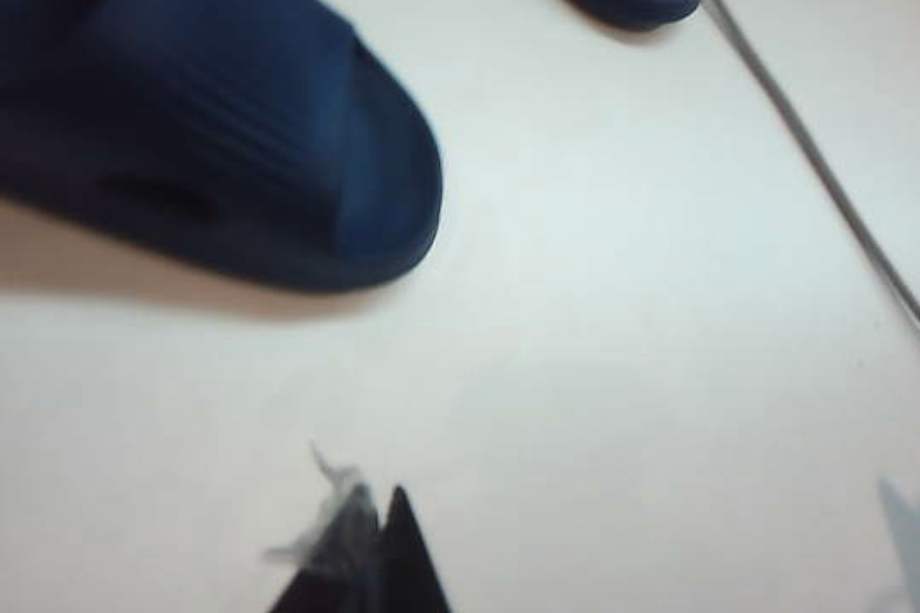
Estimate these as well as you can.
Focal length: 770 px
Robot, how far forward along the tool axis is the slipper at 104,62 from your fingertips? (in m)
0.138 m
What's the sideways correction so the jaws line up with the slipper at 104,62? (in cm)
left: 8.6 cm
